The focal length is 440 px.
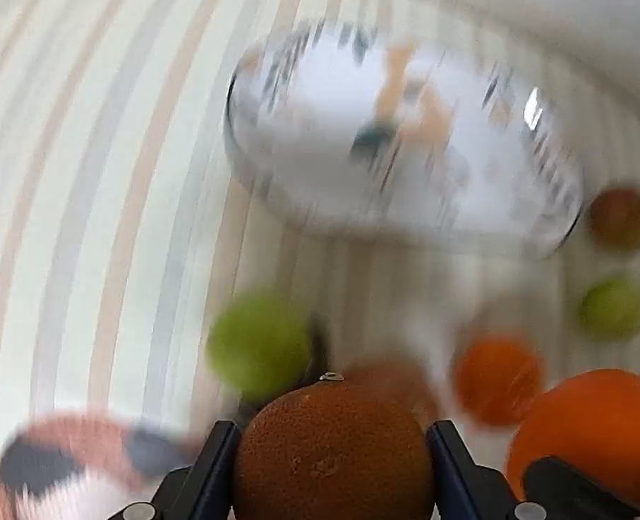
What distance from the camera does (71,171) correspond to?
249 mm

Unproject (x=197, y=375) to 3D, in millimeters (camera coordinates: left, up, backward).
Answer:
(72, -66, -240)

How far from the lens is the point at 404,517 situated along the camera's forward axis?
0.271 feet

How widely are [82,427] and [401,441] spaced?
0.211 m

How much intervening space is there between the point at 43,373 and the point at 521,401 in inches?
11.60

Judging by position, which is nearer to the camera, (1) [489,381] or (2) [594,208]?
(1) [489,381]

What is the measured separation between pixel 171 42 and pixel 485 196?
0.266 m

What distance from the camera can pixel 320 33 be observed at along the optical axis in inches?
11.85

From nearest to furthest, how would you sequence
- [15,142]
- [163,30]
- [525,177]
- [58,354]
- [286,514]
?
[286,514] → [58,354] → [15,142] → [163,30] → [525,177]

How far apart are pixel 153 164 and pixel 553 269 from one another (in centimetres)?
31.2

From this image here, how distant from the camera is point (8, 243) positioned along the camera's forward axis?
22.8 cm

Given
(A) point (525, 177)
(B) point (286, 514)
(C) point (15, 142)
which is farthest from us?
(A) point (525, 177)

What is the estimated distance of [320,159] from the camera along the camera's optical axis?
0.282 metres

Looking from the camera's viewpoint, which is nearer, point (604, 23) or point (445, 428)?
point (445, 428)

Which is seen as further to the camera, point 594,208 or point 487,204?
point 594,208

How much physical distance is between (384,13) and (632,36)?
273 mm

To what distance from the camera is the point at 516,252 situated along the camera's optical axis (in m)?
0.304

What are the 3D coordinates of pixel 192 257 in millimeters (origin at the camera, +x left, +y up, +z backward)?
(77, 3, -255)

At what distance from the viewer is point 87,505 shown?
0.203 m

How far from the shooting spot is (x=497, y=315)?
297 millimetres

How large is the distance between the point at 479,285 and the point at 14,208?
0.327m

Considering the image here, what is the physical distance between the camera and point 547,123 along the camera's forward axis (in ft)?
1.077

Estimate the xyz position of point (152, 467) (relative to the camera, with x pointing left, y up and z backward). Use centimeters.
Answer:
(10.0, -11.9, -21.9)
